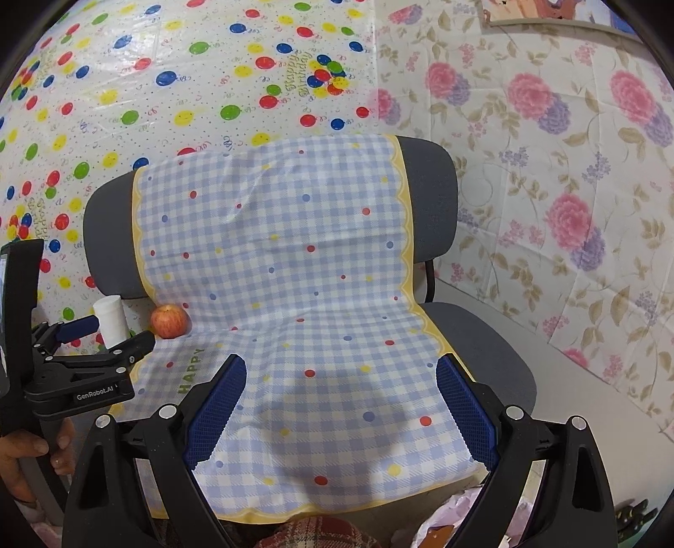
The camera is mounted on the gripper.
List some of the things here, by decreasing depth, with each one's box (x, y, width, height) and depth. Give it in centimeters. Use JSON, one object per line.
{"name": "checkered tablecloth", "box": [121, 135, 353, 387], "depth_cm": 49.8}
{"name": "gray chair", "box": [83, 137, 453, 276], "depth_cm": 48.3}
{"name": "red apple", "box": [150, 304, 39, 35], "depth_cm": 43.8}

